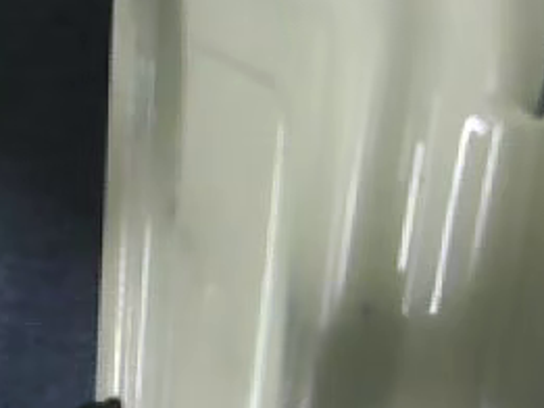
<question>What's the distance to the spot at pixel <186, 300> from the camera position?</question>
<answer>164 millimetres or so.</answer>
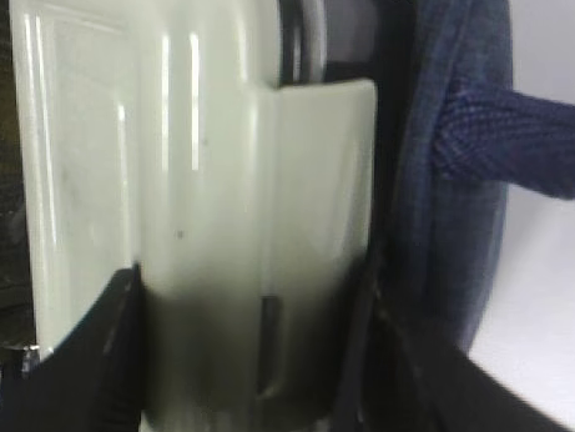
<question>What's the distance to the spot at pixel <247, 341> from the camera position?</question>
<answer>99 millimetres or so.</answer>
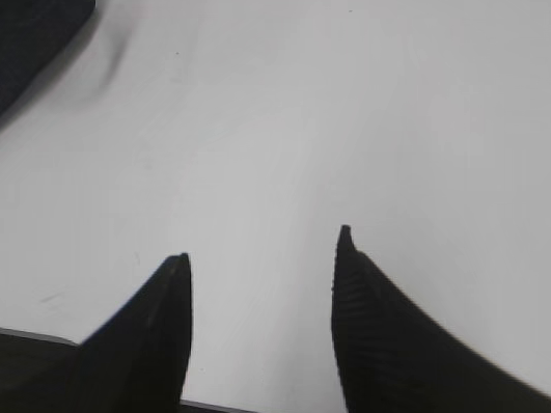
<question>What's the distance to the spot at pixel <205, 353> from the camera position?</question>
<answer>328 millimetres or so.</answer>
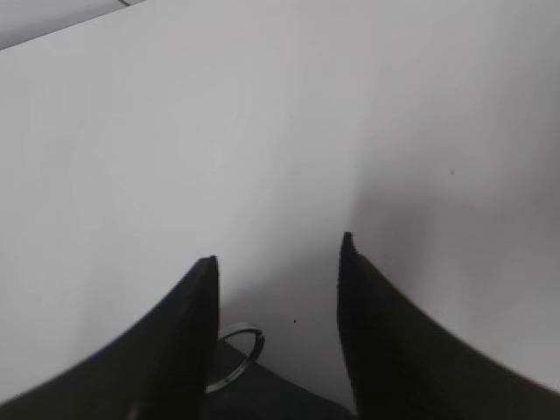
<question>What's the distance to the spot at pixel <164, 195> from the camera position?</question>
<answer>292 millimetres or so.</answer>
